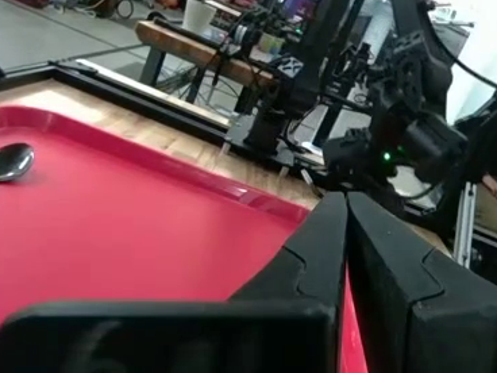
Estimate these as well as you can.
> For alignment with the glossy red plastic tray seen at x=119, y=226, would you move the gripper left or right?
Left.
> For alignment with the spoon seen at x=4, y=166, would you move the gripper left or right?
Left.
> Ignoring left-right and up-down, how far ahead of the fingers along the tool axis is the spoon seen at x=4, y=166?
11.3 inches more.
> After a 5 inches push forward along its pointing axis, is the end effector still shy of the glossy red plastic tray seen at x=119, y=226? Write 1 for yes and 0 for no.
1
